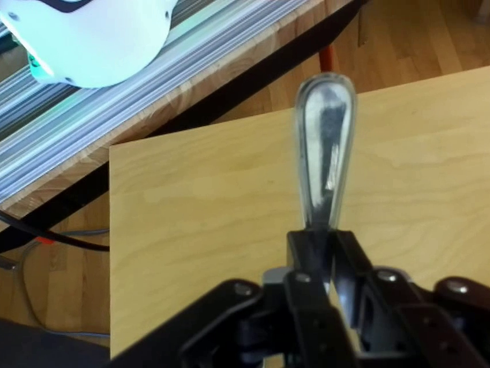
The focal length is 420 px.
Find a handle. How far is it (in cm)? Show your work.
Location: (326, 145)
Endpoints: (318, 229), (327, 72)
Apparent size = √((327 − 318)² + (229 − 72)²) = 157 px
Real size ≈ 6.0 cm
Depth = focal length × real size ÷ apparent size = 420 × 6.0 ÷ 157 = 16.1 cm
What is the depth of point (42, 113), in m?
0.45
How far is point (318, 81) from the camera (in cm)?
15.4
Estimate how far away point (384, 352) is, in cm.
11.1
